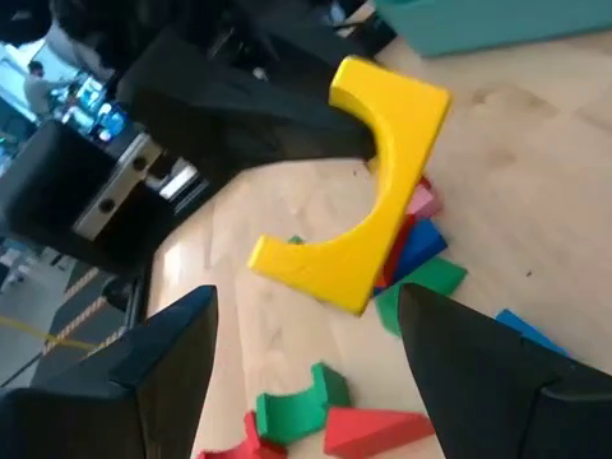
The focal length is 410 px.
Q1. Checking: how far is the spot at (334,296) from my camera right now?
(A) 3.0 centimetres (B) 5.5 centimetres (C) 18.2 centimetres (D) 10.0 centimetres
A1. (D)

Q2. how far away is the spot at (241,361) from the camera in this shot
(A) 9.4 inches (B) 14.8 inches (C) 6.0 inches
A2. (B)

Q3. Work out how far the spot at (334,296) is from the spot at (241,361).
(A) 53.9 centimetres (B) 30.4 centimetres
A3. (B)

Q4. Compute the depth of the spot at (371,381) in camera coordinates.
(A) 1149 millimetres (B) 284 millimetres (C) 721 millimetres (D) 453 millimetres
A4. (B)

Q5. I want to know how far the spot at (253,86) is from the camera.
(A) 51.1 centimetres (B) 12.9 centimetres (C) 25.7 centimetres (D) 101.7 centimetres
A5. (B)

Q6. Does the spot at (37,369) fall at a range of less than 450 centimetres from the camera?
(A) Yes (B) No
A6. (A)

